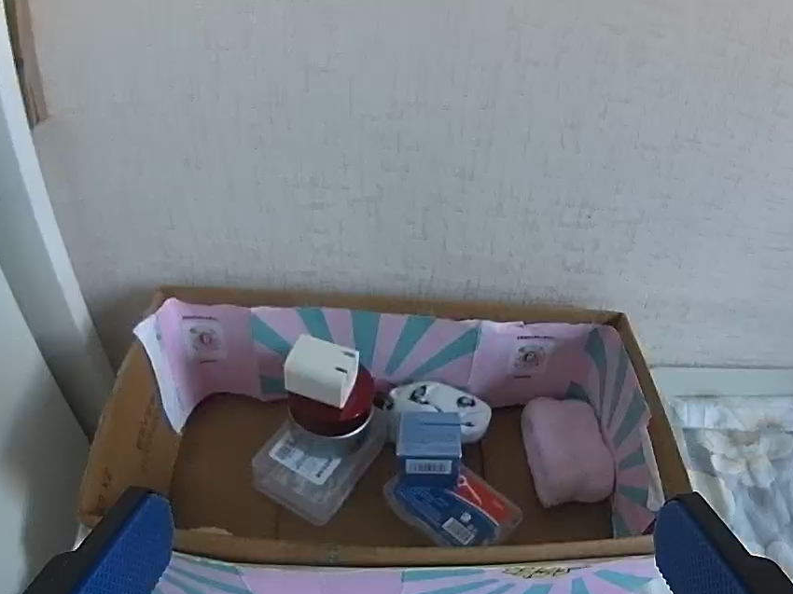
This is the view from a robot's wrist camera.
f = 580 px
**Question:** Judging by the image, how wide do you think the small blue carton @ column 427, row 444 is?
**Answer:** About 41 millimeters.

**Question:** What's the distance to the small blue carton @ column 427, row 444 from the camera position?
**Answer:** About 362 millimeters.

